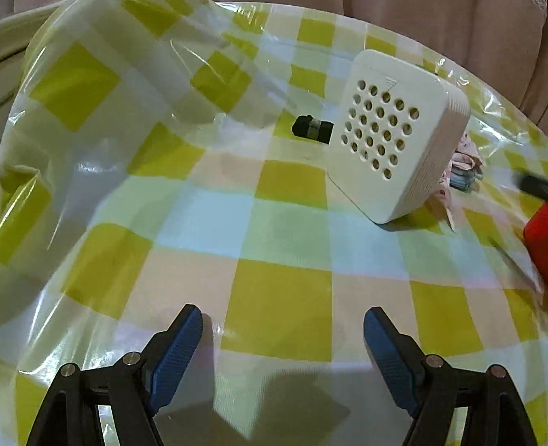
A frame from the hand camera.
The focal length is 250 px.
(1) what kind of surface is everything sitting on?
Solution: A shiny plastic sheet with a yellow-green, white and pale blue checked pattern.
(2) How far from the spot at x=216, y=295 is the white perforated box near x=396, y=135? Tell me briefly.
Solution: From the white perforated box near x=396, y=135 to the spot at x=216, y=295 it is 14.4 cm.
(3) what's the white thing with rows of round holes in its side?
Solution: It looks like a white perforated plastic container or basket.
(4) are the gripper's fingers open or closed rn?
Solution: They're open, with a gap between the two fingertips.
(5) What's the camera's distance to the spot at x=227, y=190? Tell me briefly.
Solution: The camera is separated from the spot at x=227, y=190 by 18.6 cm.
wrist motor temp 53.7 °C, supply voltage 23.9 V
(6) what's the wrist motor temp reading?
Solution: 53.7 °C
